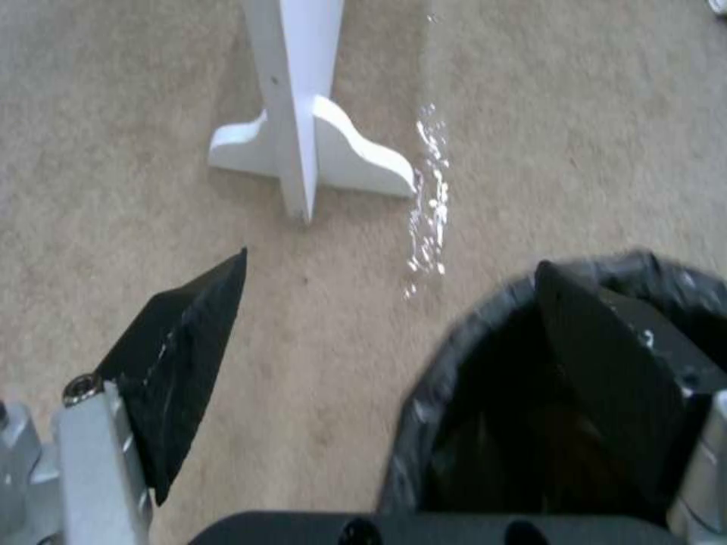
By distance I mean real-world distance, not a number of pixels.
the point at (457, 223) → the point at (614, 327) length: 428 mm
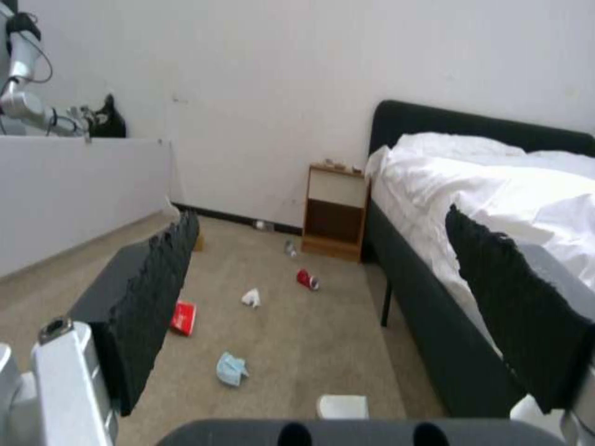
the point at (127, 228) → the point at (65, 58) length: 1328 mm
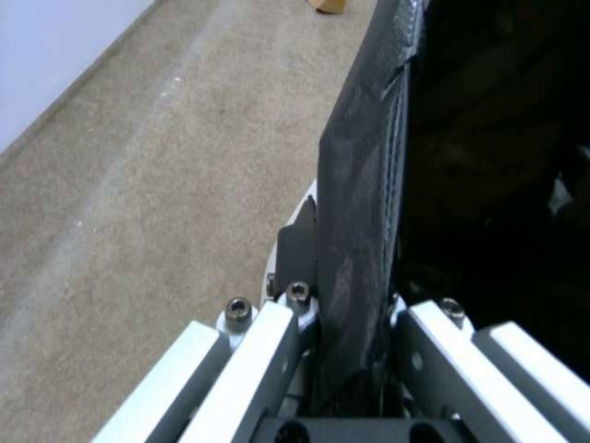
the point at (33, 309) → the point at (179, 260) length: 173 mm
